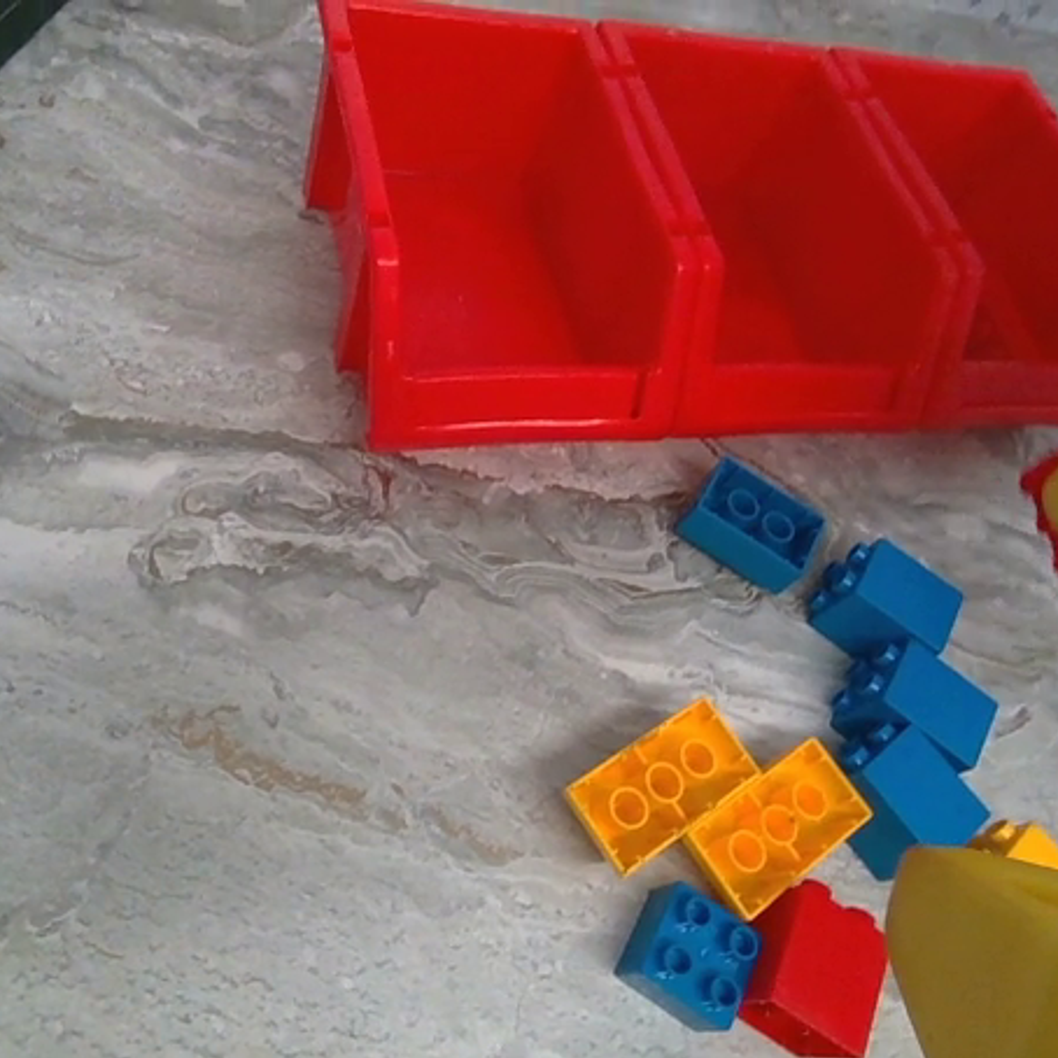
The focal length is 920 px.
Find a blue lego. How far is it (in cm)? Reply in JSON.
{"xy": [882, 595], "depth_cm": 33.9}
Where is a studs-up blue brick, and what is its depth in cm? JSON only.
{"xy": [690, 954], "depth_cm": 27.0}
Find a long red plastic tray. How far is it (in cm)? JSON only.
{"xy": [618, 231], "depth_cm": 35.8}
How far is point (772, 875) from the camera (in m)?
0.292
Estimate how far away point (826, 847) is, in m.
0.298
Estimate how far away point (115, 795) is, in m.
0.276
